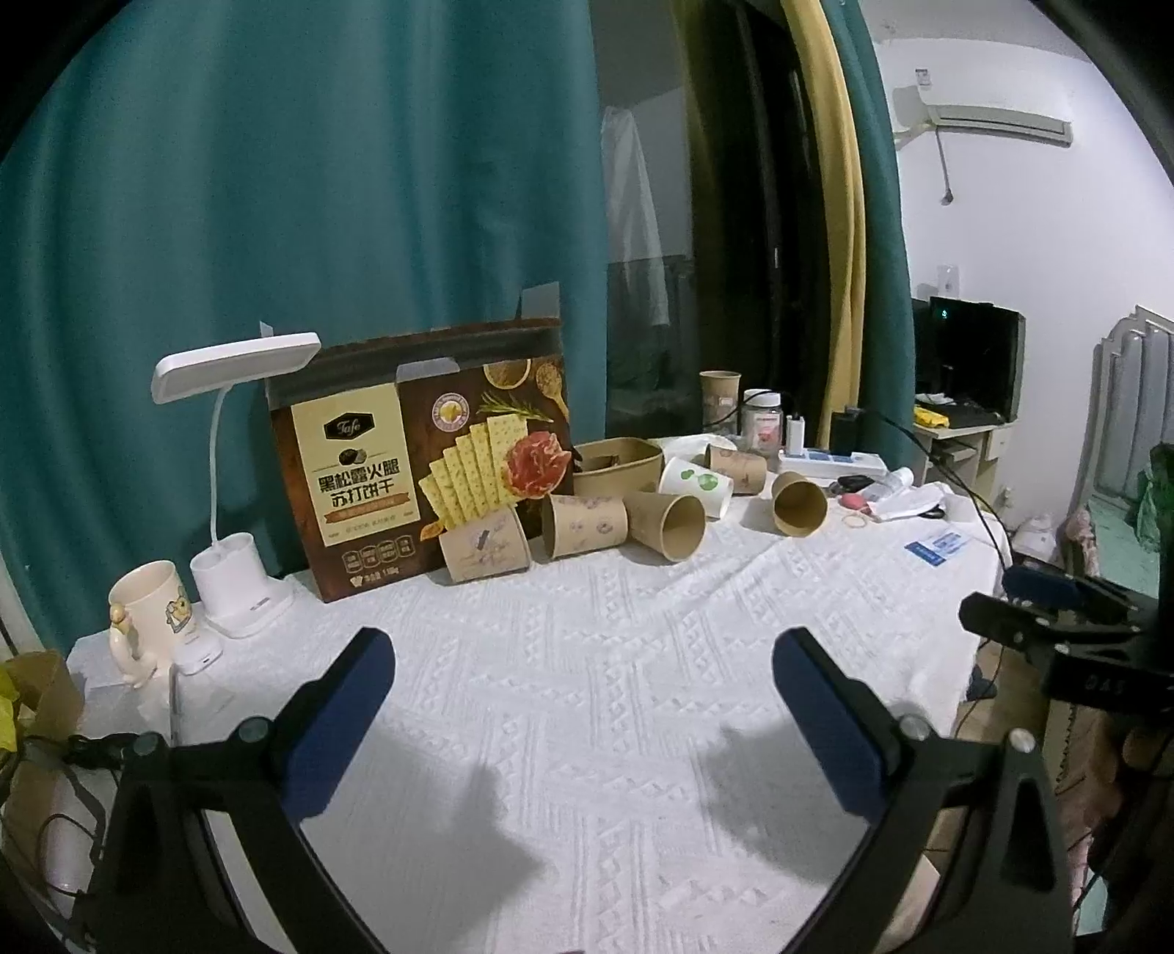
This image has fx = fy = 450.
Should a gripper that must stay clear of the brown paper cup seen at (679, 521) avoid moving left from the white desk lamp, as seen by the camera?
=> No
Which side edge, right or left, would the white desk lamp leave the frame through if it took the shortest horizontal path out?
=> Left
